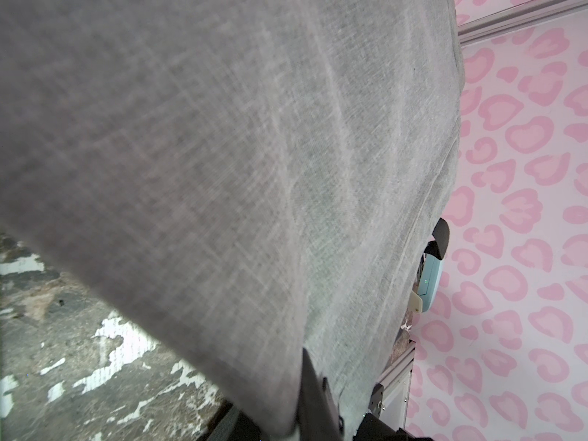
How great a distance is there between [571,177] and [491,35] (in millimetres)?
344

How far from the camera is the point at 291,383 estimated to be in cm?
7.6

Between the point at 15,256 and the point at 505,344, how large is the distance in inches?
32.50

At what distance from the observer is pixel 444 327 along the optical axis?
2.195 feet

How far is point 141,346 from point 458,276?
2.334ft

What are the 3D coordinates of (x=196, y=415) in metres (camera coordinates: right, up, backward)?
(-0.086, -0.161, -0.214)

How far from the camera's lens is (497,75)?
59.3cm

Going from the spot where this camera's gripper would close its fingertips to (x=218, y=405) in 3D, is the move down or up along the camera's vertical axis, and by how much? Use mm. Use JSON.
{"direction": "down", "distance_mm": 114}

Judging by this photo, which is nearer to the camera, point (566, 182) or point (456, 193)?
point (566, 182)

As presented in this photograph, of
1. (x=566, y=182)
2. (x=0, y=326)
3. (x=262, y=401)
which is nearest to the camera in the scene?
(x=262, y=401)

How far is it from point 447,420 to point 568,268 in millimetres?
452

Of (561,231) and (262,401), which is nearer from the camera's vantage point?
(262,401)

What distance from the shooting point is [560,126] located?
53.2 cm

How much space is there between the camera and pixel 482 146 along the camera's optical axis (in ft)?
2.014

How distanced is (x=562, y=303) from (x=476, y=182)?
0.285 metres

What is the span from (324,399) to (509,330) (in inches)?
28.81

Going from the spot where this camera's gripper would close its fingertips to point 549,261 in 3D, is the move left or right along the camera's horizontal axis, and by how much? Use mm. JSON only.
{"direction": "right", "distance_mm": 542}

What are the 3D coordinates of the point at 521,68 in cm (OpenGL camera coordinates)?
(50.1, 31.5, -56.7)

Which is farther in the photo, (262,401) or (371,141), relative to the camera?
(371,141)

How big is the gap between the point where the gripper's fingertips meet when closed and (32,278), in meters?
0.144

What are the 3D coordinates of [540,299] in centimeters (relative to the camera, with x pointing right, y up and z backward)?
(52.8, -15.9, -55.5)

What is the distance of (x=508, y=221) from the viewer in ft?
1.922

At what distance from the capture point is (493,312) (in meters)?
0.604

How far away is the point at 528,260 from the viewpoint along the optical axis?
0.566m

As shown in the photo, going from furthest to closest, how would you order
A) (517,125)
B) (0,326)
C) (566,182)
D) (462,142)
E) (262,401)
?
1. (462,142)
2. (517,125)
3. (566,182)
4. (0,326)
5. (262,401)

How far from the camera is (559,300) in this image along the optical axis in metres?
0.537

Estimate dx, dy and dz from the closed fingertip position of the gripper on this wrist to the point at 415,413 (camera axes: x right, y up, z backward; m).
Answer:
(0.349, -0.466, -0.624)
